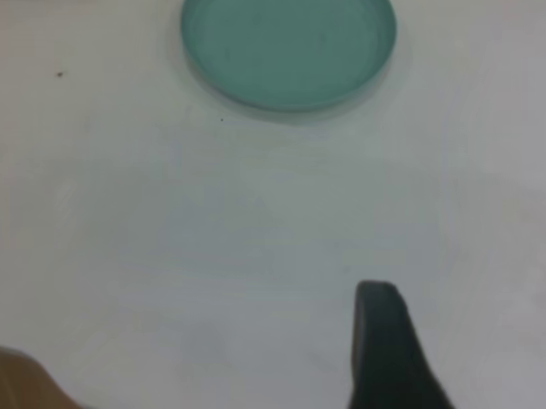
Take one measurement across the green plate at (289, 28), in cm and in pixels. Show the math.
Actual size ≈ 19.5 cm
Edge pixels: (181, 29), (395, 29)
Size in pixels = 395 − 181 = 214 px
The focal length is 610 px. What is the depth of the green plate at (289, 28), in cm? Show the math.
Distance = focal length × actual size / size in pixels = 610 × 19.5 / 214 = 55.6 cm
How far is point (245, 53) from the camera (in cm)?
55.4
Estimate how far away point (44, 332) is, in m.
0.43
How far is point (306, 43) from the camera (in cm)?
56.1
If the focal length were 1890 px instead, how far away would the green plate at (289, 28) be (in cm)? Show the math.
Distance = focal length × actual size / size in pixels = 1890 × 19.5 / 214 = 172.2 cm
